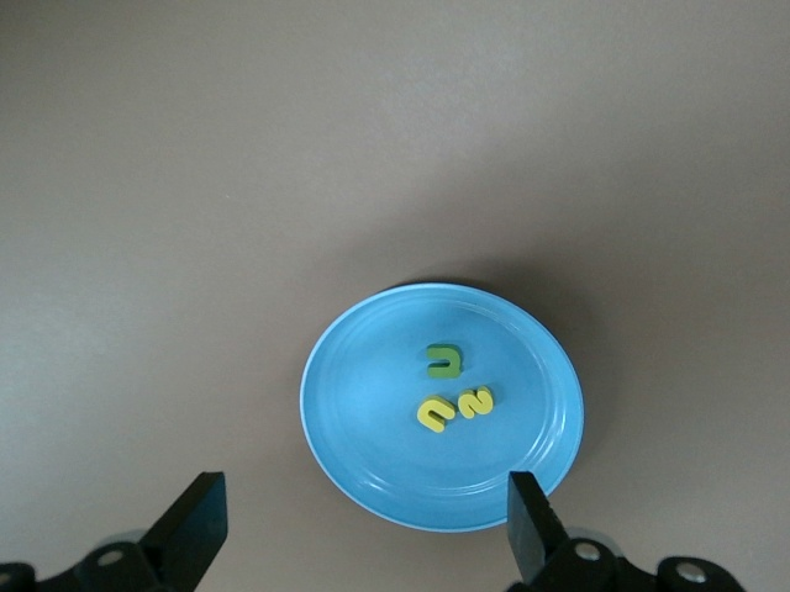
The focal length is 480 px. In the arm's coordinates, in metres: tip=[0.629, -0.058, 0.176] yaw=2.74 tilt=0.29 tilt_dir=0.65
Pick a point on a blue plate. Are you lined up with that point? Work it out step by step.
Blue plate: at (426, 480)
Where the gripper would land: (420, 307)
Offset right in the picture ≈ 0.005 m
Offset up in the picture ≈ -0.141 m
Picture right, in the arm's axes = (cos(yaw), sin(yaw)) = (cos(2.74), sin(2.74)) = (-0.920, 0.391)
Picture up, in the arm's axes = (-sin(yaw), cos(yaw)) = (-0.391, -0.920)
Move = offset right · picture right + offset up · picture up = 0.005 · (-0.920, 0.391) + (-0.141) · (-0.391, -0.920) = (0.051, 0.132) m
New position = tip + move = (0.629, -0.058) + (0.051, 0.132) = (0.680, 0.074) m
Distance to move = √(0.051² + 0.132²) = 0.142 m
Lined up (within 0.02 m)? 0.142 ≥ 0.02, so no
